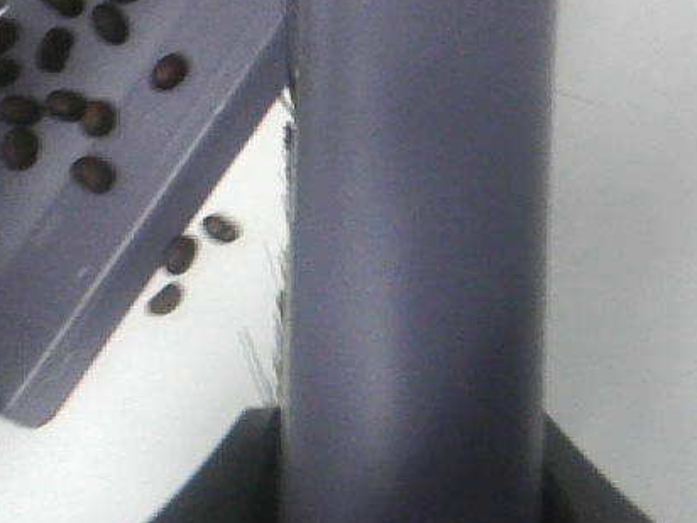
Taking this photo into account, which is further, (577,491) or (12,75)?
(12,75)

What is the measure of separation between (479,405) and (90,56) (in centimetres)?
16.9

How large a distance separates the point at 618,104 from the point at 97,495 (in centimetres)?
17.3

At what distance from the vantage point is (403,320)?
0.094 meters

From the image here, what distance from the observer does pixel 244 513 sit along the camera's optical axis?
0.288 feet

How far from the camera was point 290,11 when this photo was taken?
219 mm

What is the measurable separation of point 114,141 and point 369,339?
15.0 centimetres

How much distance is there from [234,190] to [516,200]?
0.139 meters

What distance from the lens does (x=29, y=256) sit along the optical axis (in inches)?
8.91

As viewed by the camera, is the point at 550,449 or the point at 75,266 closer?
the point at 550,449

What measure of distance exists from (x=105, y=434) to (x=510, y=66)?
0.169 metres

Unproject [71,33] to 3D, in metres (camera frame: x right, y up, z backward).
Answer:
(-0.072, 0.060, -0.225)

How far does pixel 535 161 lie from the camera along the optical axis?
101mm

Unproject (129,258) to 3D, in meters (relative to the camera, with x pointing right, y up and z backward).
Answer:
(-0.058, 0.001, -0.226)

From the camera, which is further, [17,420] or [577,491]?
[17,420]

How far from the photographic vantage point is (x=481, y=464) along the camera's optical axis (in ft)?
0.306

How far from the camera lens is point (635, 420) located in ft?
0.751

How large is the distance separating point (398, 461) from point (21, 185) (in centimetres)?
16.7

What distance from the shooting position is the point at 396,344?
9.4cm

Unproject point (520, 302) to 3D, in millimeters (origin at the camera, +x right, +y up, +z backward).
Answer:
(20, -5, -98)

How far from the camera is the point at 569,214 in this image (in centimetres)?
22.6
